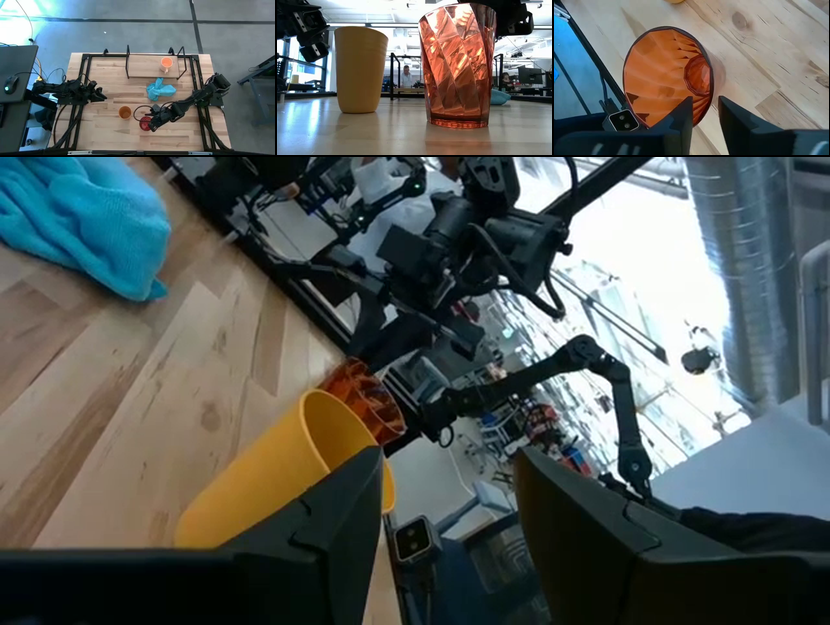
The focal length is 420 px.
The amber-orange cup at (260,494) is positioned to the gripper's left.
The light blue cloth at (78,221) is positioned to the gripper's left.
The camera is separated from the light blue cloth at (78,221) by 31.3 cm.
